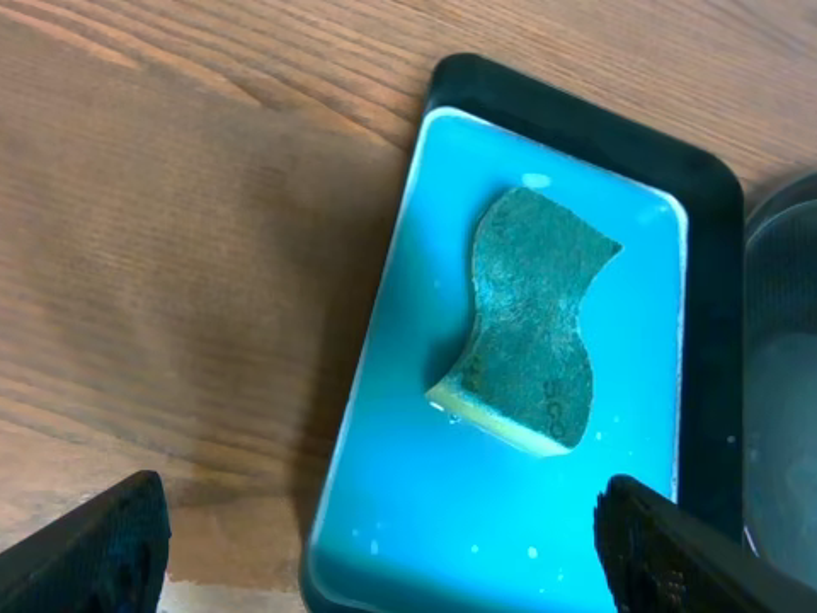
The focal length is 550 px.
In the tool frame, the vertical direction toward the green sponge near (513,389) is down.
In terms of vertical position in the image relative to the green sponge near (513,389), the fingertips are further down.
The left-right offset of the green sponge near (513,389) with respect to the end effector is 5.6 centimeters to the right.
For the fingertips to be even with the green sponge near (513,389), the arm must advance 12.8 centimeters.
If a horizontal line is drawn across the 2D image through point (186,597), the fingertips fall above it.
